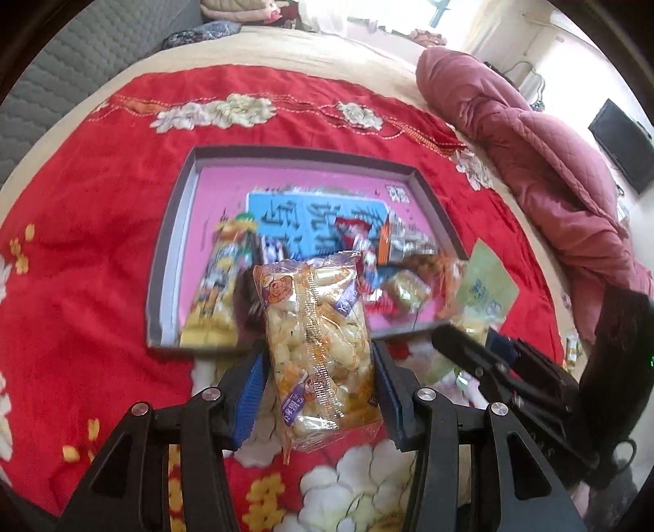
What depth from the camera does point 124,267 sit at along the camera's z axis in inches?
7.00

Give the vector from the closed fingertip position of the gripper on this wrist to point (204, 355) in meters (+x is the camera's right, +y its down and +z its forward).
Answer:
(-0.080, 0.017, 0.023)

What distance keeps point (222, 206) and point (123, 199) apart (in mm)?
119

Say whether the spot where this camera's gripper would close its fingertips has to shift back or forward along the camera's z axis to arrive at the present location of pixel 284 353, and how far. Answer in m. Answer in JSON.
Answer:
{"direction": "back", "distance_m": 0.032}

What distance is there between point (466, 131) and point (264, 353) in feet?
2.660

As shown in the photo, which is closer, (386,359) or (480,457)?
(480,457)

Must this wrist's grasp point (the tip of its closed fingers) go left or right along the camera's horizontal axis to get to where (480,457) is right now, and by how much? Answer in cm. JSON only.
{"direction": "right", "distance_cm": 5.1}

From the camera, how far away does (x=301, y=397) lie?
0.311 ft

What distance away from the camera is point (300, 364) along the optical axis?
0.098 m

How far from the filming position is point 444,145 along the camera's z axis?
0.433 meters

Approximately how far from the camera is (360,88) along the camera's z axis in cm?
47.6

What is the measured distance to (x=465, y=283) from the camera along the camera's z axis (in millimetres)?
139

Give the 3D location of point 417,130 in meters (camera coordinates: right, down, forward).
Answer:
(0.202, -0.315, 0.435)

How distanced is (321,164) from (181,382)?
28.1cm

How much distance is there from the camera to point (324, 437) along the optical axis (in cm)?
9.3

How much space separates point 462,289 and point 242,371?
5.15 inches

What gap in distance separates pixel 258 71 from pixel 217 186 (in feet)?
1.342

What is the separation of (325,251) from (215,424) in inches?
7.55

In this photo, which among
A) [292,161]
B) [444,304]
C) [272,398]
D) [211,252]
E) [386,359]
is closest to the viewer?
[386,359]

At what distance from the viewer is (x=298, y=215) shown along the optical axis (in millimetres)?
254

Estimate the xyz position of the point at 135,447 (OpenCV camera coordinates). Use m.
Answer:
(-0.054, 0.048, 0.045)

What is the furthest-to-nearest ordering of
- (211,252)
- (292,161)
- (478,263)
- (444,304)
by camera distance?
(292,161) > (444,304) > (211,252) > (478,263)

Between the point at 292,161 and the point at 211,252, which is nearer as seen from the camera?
the point at 211,252

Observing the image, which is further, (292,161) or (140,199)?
(292,161)

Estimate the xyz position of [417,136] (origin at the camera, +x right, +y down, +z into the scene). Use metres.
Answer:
(0.193, -0.290, 0.425)

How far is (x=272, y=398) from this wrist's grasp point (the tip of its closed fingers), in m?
0.071

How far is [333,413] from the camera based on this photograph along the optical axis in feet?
0.310
